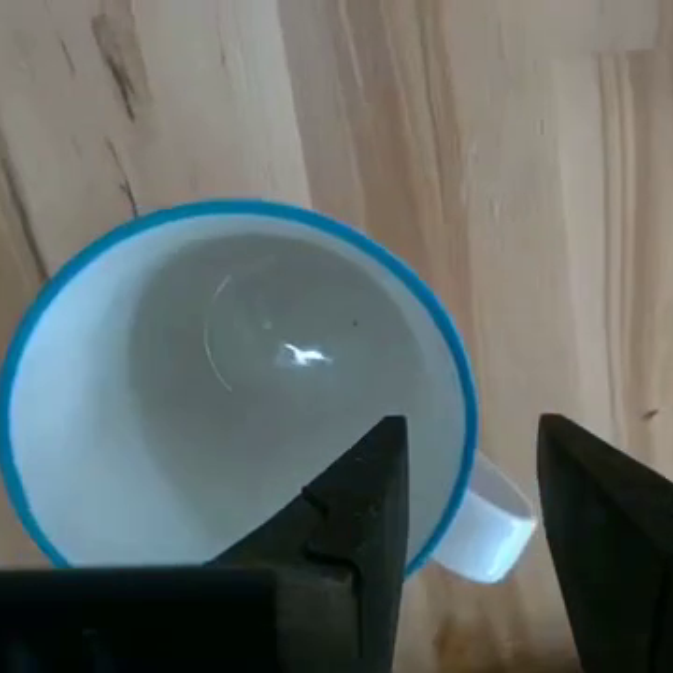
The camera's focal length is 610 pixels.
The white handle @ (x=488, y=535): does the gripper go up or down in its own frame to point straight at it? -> down
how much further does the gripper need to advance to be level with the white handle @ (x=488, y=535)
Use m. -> 0.015 m
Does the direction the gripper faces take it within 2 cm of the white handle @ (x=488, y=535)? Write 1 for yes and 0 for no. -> 0
